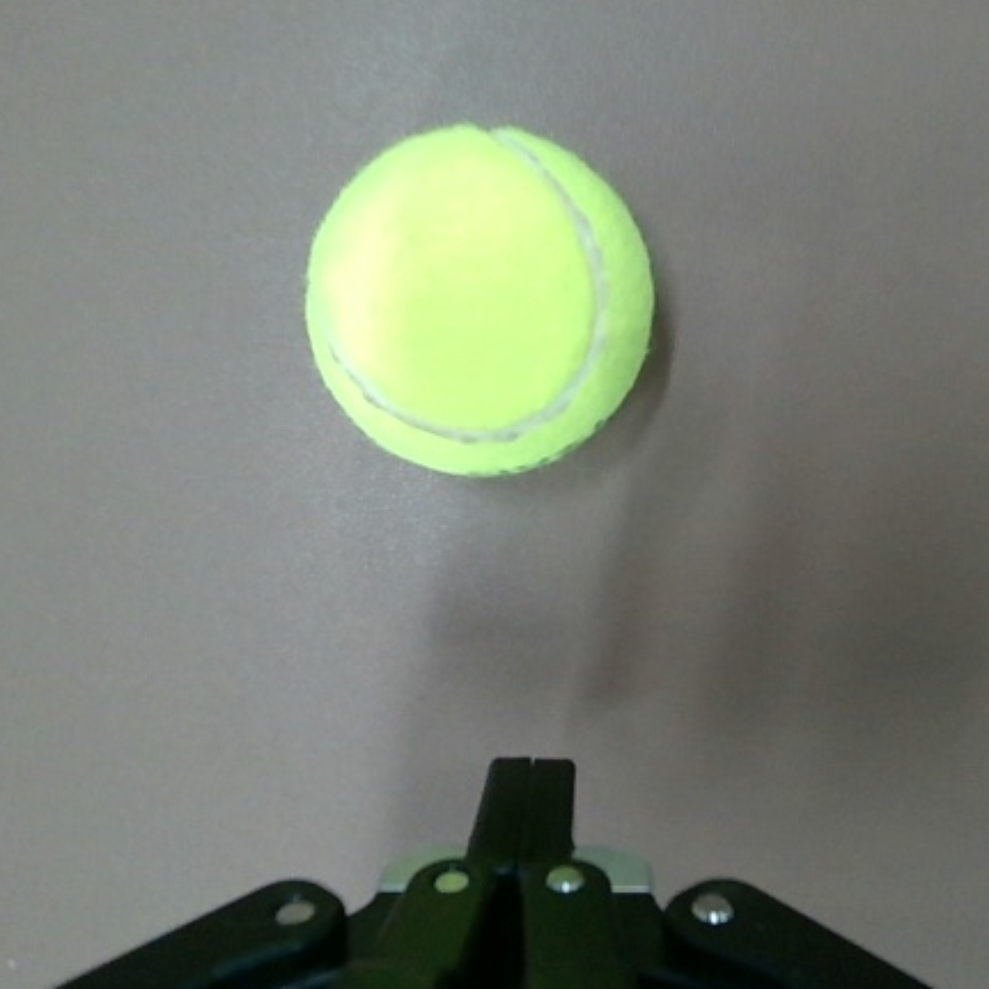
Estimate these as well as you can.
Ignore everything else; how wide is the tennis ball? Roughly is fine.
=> around 0.06 m
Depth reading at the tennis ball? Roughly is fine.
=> around 0.15 m
